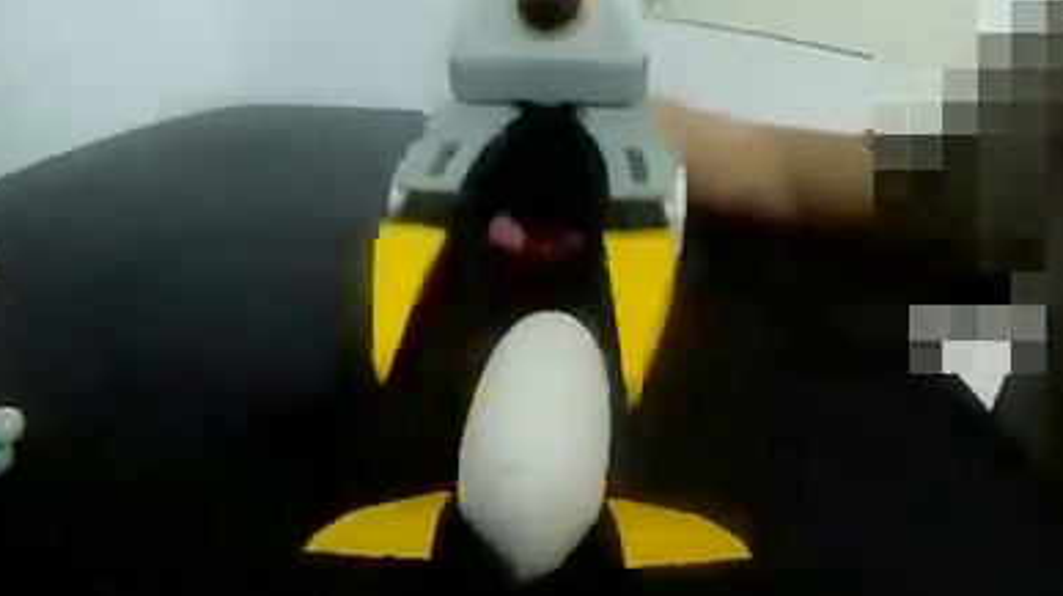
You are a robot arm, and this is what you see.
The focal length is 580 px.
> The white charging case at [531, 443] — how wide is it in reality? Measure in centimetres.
around 2.7 centimetres
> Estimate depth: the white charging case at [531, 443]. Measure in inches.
around 3.8 inches
